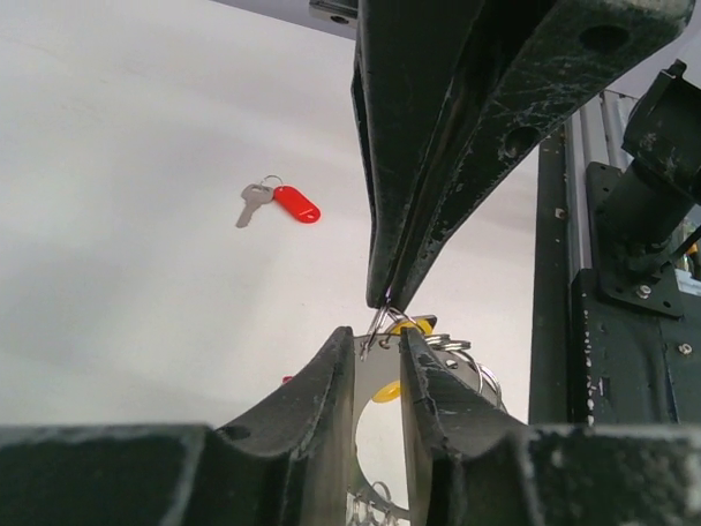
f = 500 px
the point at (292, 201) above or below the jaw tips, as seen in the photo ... above
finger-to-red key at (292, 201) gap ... 28.3 cm
